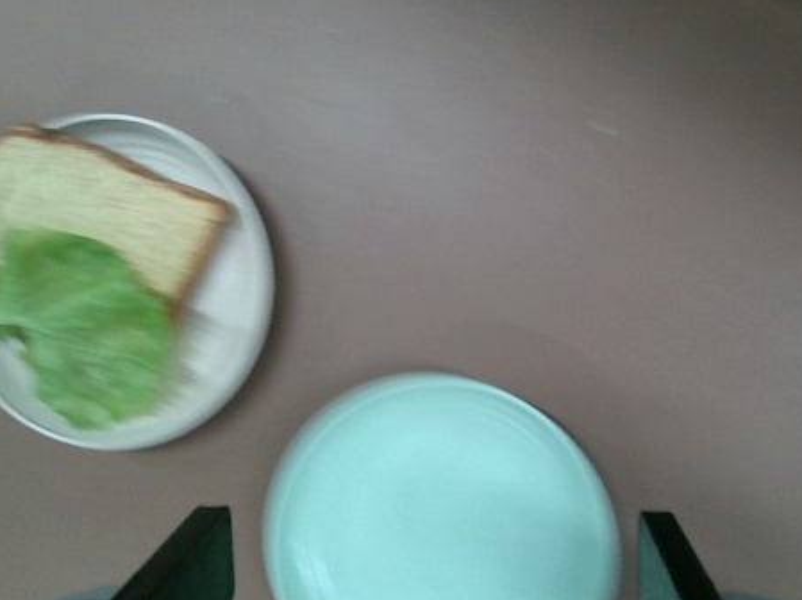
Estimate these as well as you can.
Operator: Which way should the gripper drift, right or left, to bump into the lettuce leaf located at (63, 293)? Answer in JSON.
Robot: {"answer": "left"}
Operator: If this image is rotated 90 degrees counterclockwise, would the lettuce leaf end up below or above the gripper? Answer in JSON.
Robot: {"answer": "below"}
